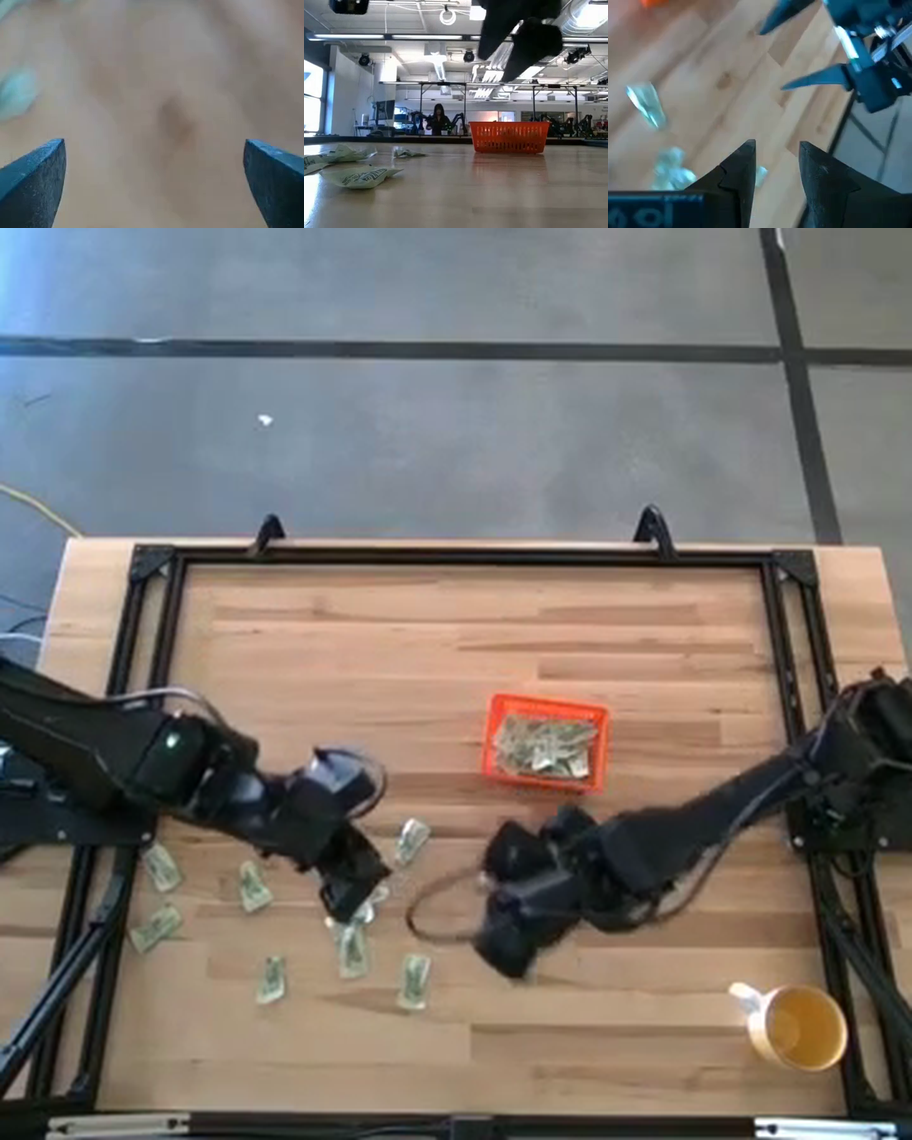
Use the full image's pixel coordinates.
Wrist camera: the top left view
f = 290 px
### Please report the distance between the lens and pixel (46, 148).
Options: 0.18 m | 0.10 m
0.10 m

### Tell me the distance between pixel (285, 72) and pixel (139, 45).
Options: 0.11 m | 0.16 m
0.11 m

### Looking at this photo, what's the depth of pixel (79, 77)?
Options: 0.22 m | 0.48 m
0.22 m

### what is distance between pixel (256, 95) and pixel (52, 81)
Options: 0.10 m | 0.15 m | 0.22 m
0.15 m

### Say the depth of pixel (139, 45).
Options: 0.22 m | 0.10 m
0.22 m

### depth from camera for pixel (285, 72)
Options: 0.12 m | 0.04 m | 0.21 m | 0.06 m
0.21 m

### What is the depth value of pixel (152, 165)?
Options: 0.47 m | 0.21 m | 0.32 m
0.21 m

